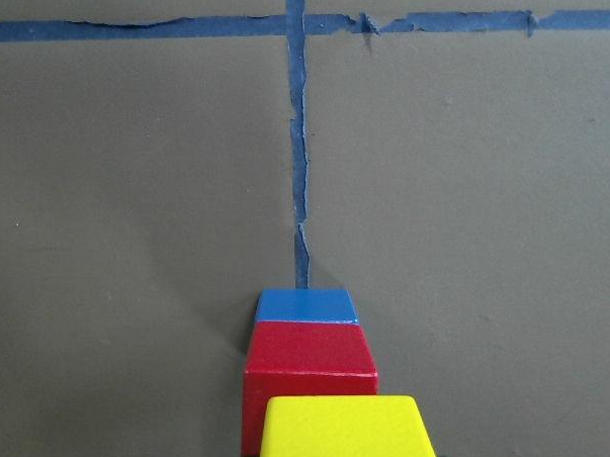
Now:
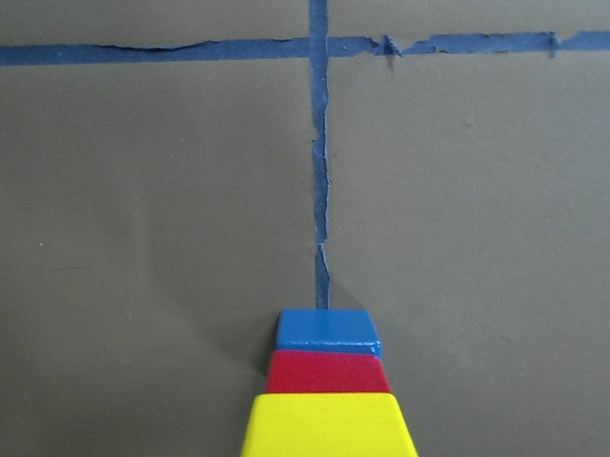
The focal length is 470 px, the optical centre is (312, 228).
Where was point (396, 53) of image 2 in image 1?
[373, 31]
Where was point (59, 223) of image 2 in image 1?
[34, 204]
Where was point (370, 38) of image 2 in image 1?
[348, 16]
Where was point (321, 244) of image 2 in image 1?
[300, 223]
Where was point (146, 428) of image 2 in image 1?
[126, 408]
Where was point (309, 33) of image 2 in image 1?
[285, 10]
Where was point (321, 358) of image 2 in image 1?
[297, 335]
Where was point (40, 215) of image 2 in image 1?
[15, 196]
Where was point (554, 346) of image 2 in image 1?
[530, 323]
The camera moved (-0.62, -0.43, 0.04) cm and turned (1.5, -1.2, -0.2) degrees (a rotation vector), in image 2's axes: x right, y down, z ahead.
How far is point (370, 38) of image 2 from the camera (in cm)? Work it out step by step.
Match in image 1: (348, 16)
Lens distortion: small
With the camera's turn undone = (348, 16) rotated by (-1.5, 1.2, 0.2) degrees = (358, 30)
Disparity in x = 358 - 370 = -12 px
Pixels from centre = 358 - 312 = 46 px
Depth = (focal length · move right - pixels from centre · move ahead) / disparity = (470 · (-0.62) - 46 · 0.04) / (-12) = (-291.4 - 1.84) / (-12) = -293.24 / (-12) = 24.4 cm
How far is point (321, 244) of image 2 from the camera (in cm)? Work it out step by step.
Match in image 1: (300, 223)
Lens distortion: small
With the camera's turn undone = (300, 223) rotated by (-1.5, 1.2, 0.2) degrees = (310, 235)
Disparity in x = 310 - 321 = -11 px
Pixels from centre = 310 - 312 = -2 px
Depth = (focal length · move right - pixels from centre · move ahead) / disparity = (470 · (-0.62) - (-2) · 0.04) / (-11) = (-291.4 - (-0.08)) / (-11) = -291.32 / (-11) = 26.5 cm
